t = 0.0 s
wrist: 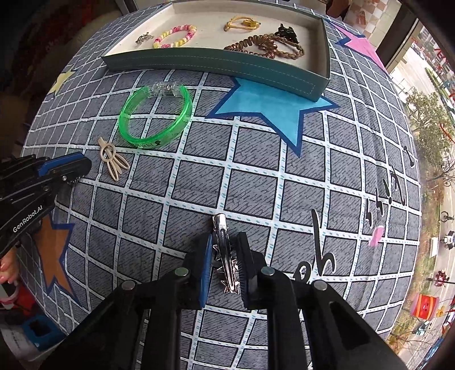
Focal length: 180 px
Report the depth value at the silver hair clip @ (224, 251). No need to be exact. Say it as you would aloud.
Twelve centimetres
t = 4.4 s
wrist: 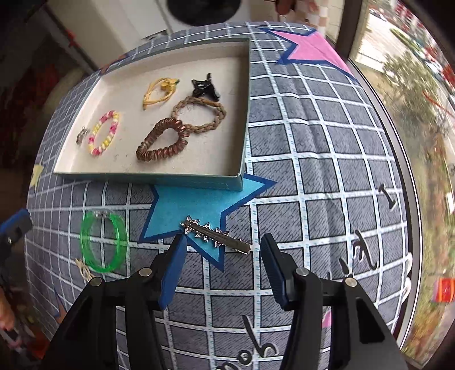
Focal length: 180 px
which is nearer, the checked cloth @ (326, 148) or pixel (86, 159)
The checked cloth @ (326, 148)
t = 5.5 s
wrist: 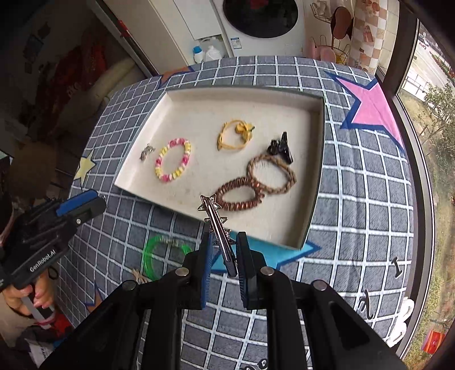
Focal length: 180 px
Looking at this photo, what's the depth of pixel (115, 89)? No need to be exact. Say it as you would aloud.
Eighty-seven centimetres
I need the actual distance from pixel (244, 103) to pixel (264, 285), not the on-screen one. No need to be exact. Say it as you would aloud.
Twenty-seven centimetres
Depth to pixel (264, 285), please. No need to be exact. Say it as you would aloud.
Seven centimetres
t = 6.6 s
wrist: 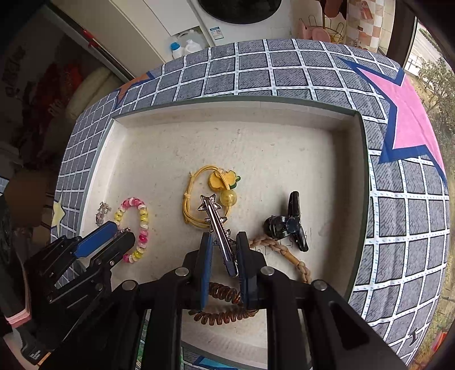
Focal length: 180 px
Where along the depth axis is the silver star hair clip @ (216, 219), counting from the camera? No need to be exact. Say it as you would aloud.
Thirteen centimetres
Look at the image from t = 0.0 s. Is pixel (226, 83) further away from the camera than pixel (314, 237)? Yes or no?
Yes
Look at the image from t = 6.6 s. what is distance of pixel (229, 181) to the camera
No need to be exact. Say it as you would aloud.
Fourteen centimetres
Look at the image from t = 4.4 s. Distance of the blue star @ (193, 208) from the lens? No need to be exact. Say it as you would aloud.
Sixteen centimetres
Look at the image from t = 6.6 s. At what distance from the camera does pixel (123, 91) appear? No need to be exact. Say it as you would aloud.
Twenty-seven centimetres
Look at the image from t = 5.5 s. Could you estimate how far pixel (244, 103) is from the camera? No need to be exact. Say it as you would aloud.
Twenty-six centimetres
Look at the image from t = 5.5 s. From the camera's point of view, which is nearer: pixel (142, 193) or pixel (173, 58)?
Pixel (142, 193)
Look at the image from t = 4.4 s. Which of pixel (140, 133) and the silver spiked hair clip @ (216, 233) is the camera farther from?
Pixel (140, 133)
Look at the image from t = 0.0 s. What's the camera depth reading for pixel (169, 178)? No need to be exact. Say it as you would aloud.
Fourteen centimetres
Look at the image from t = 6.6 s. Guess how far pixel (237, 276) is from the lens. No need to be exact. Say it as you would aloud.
Thirteen centimetres
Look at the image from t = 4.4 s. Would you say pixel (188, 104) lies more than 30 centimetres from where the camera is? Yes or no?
No
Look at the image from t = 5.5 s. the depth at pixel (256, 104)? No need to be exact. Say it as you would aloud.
Twenty-five centimetres
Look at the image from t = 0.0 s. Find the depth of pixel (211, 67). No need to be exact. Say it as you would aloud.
Fifteen centimetres
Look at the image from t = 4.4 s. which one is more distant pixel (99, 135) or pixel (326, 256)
Pixel (99, 135)
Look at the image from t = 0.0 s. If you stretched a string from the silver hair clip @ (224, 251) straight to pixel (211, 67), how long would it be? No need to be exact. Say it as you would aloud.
Eighteen centimetres
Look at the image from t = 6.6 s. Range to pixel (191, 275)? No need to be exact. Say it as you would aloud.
Seven centimetres
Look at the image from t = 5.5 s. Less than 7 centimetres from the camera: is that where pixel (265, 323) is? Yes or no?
No
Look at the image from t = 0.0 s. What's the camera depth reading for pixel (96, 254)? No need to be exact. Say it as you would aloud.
Thirteen centimetres
